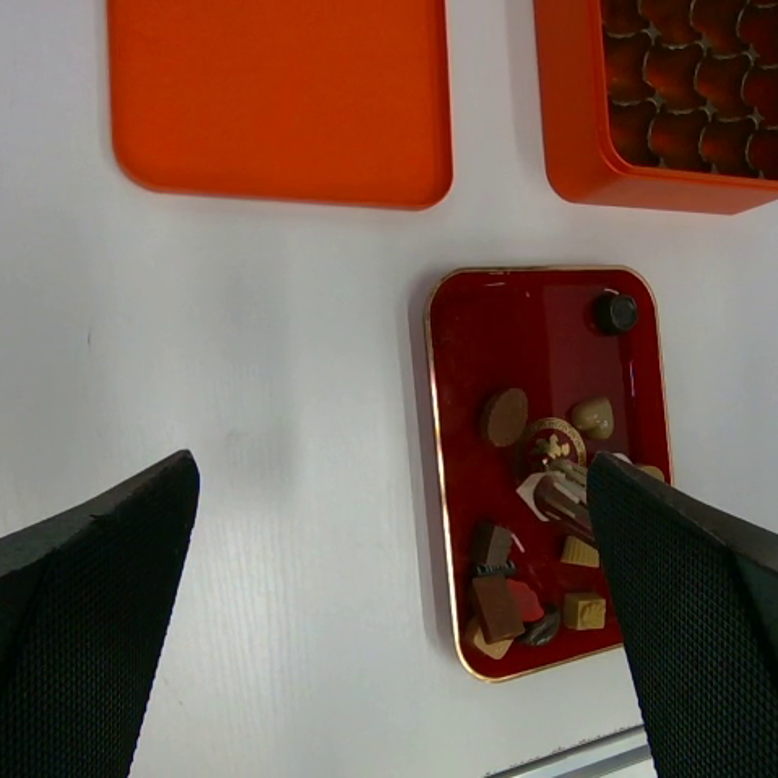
the brown block seen at column 583, row 608 ahead of fingertips along the approach axis ... 7 cm
the tray seen at column 304, row 99 ahead of fingertips along the approach axis ... 27 cm
the brown block seen at column 583, row 608 side-to-side offset from the fingertips ... right 11 cm
lateral correction for the tray seen at column 304, row 99 ... left 5 cm
